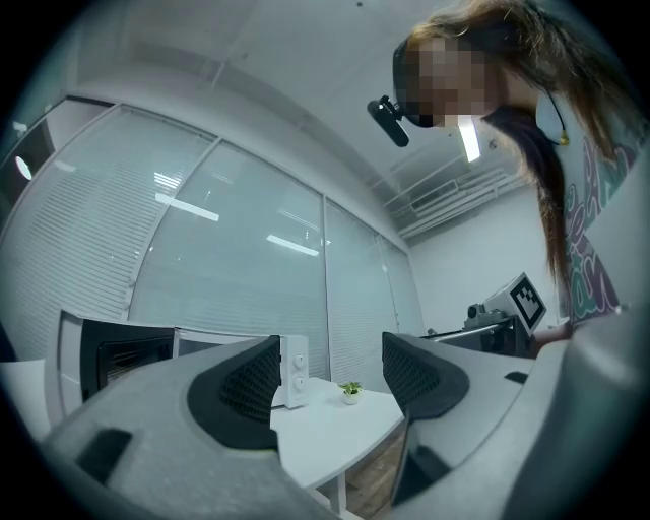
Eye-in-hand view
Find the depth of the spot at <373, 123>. ~1.56 m
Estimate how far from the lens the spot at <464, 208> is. ~2.09 m
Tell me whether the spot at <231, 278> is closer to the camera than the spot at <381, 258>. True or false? True
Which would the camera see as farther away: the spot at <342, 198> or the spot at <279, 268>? The spot at <342, 198>
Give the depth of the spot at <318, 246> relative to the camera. ~1.23 m
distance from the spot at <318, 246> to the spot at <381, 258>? ~1.06 m
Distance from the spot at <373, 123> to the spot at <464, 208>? ~2.05 m
